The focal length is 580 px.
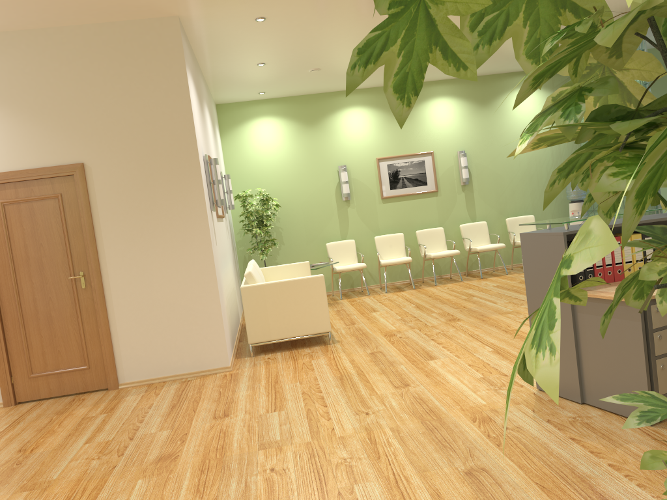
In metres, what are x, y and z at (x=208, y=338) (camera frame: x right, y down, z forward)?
(-1.19, 0.84, 5.49)

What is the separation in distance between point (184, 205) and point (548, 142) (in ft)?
17.1

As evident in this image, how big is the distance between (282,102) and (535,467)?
774cm

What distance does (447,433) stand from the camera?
3411 mm

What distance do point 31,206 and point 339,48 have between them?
3941 millimetres

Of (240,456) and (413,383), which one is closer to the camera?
(240,456)

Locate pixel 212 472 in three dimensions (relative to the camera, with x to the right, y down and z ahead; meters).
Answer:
(-0.69, 1.27, 3.29)

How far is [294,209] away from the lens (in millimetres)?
9610

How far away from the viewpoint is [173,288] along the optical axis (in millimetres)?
5429

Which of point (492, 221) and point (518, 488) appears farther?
point (492, 221)

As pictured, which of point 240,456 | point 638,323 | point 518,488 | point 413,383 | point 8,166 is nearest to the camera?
point 518,488

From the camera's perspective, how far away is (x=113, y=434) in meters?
4.16

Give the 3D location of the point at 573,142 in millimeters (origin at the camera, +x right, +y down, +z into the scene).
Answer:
(4210, -1891, 10131)

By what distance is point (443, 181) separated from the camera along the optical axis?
32.4ft

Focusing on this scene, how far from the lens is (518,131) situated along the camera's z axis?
32.8 feet

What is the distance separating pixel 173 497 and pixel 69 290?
2.93 metres

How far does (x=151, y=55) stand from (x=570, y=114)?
5.50 m

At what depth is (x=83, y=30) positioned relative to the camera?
522cm

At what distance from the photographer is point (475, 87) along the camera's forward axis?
9871 millimetres

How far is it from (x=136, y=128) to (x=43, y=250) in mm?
1403

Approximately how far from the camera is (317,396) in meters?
4.42

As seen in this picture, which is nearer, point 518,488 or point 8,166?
point 518,488

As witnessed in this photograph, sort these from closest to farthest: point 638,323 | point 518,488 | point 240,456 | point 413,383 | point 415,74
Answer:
1. point 415,74
2. point 518,488
3. point 638,323
4. point 240,456
5. point 413,383
